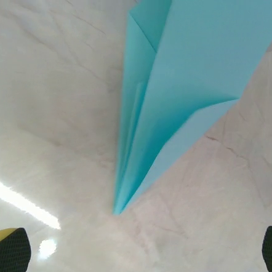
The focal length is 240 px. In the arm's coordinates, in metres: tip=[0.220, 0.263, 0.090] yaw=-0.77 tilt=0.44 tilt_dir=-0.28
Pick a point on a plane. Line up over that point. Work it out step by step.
Plane: pixel (194, 74)
Going straight down, the gripper lands at: (100, 172)
Gap right in the image ≈ 0.063 m
Gap up in the image ≈ 0.063 m
Image right, in the arm's axes = (cos(yaw), sin(yaw)) = (cos(-0.77), sin(-0.77)) = (0.718, -0.696)
Image up, in the arm's axes = (-sin(yaw), cos(yaw)) = (0.696, 0.718)
Move = gap right · image right + gap up · image up = 0.063 · (0.718, -0.696) + 0.063 · (0.696, 0.718) = (0.089, 0.001) m
Goal = tip + move = (0.220, 0.263) + (0.089, 0.001) = (0.309, 0.264) m
Length of the move = √(0.089² + 0.001²) = 0.089 m
Already lined up (within 0.02 m)? 0.089 ≥ 0.02, so no
